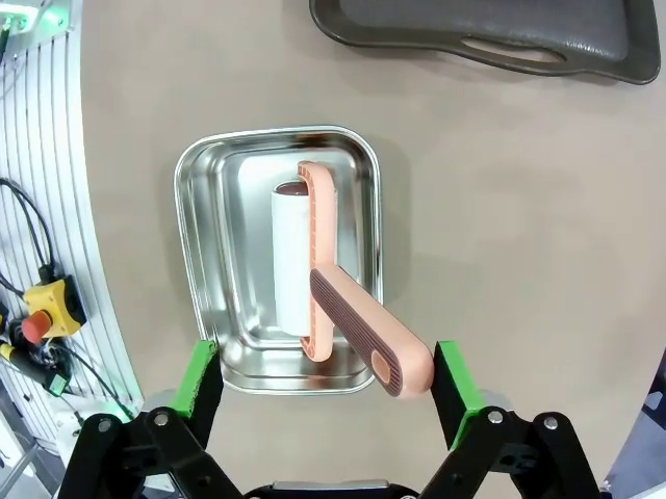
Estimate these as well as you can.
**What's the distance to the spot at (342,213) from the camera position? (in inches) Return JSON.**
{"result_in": 10.9}

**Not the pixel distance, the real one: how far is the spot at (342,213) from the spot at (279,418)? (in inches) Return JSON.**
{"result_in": 8.2}

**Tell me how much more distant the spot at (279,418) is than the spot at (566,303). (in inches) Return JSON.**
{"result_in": 2.0}

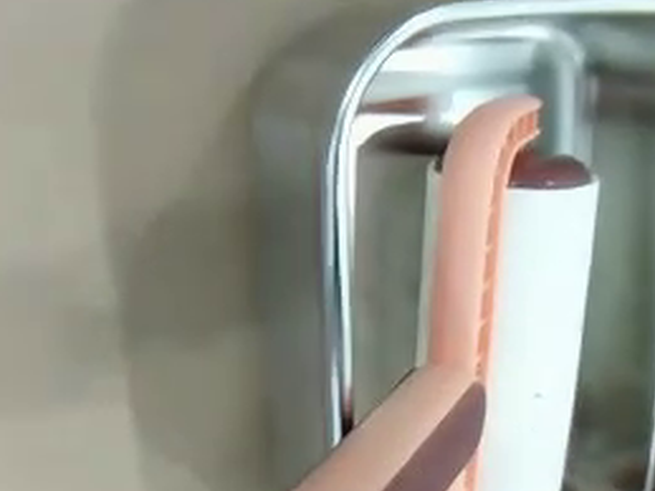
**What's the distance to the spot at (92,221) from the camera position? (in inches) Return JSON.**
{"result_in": 8.0}

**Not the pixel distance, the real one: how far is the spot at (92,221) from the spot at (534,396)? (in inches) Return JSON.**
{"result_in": 4.6}

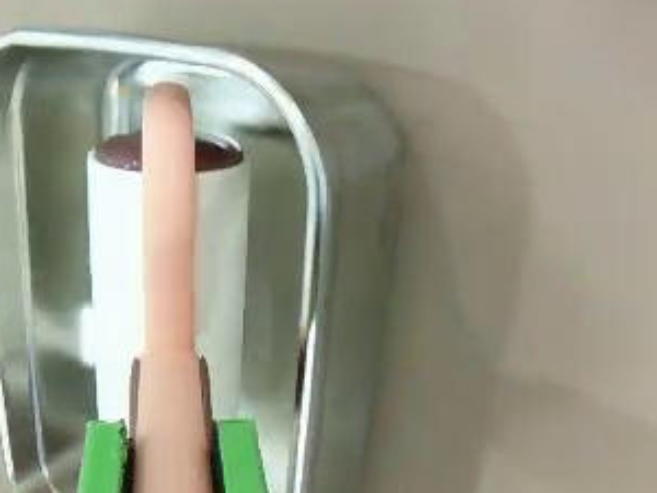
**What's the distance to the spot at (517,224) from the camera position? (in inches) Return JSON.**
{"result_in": 7.9}

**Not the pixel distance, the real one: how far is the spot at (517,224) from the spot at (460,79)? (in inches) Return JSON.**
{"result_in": 1.5}

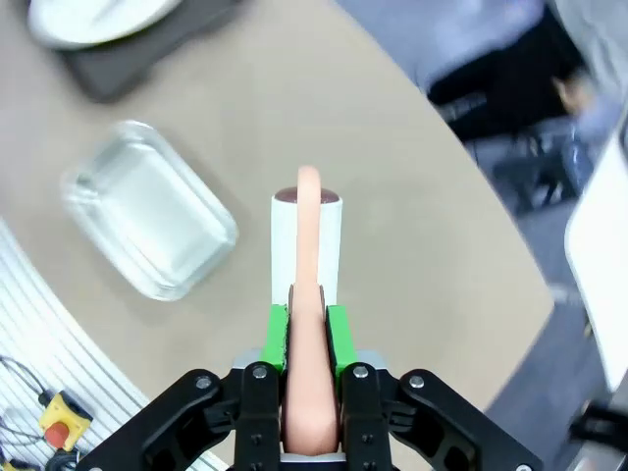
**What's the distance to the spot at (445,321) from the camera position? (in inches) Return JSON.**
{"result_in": 19.9}

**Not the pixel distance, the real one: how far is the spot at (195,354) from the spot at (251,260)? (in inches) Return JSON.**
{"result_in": 5.5}

